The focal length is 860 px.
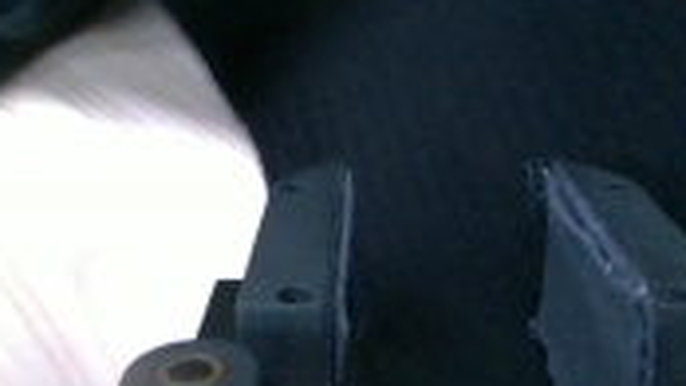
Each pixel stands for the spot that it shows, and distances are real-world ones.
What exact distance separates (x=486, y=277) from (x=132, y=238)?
6.9cm

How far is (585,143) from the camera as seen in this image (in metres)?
0.103

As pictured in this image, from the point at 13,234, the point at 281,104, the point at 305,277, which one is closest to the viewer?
the point at 305,277

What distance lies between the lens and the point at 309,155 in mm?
125

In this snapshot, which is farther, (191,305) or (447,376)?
(191,305)

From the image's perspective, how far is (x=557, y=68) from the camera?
10.9 centimetres

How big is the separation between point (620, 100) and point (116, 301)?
8.6cm

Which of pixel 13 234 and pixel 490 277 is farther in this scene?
pixel 13 234

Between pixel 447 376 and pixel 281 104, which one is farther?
pixel 281 104

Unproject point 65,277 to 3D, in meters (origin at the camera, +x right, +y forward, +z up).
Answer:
(-0.047, 0.148, -0.014)

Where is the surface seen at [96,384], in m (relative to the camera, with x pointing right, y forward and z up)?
(-0.039, 0.137, -0.030)

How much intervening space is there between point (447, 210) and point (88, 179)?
0.248ft

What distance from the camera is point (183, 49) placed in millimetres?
156

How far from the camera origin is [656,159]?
0.324 feet

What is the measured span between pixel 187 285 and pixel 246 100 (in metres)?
0.031

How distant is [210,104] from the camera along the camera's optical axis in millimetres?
148

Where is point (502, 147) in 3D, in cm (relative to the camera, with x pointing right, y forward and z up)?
(2.0, 10.7, 0.6)

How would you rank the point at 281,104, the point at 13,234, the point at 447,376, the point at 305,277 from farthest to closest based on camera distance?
the point at 13,234, the point at 281,104, the point at 447,376, the point at 305,277

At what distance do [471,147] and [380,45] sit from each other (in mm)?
25

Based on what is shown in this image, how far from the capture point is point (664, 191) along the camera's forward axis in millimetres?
97

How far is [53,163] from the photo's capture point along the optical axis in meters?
0.159

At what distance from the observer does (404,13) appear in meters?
0.127

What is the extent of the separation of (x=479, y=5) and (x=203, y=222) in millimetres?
56
